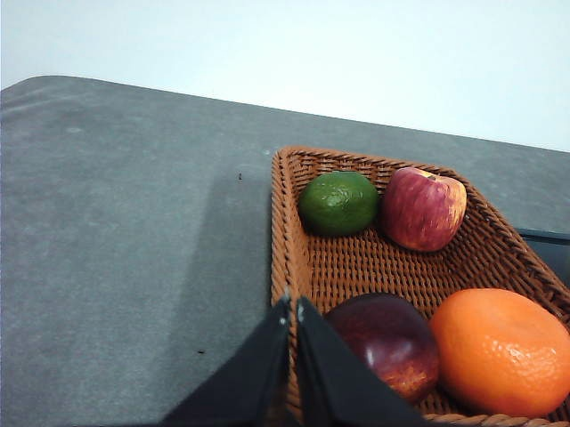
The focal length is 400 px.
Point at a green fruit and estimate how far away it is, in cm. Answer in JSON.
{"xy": [339, 200], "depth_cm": 33.9}
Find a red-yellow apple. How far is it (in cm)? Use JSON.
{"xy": [424, 204], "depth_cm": 33.6}
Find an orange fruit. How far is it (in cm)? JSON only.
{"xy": [503, 347], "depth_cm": 21.0}
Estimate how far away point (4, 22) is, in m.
0.63
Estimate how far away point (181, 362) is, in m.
0.25
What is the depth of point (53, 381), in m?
0.22
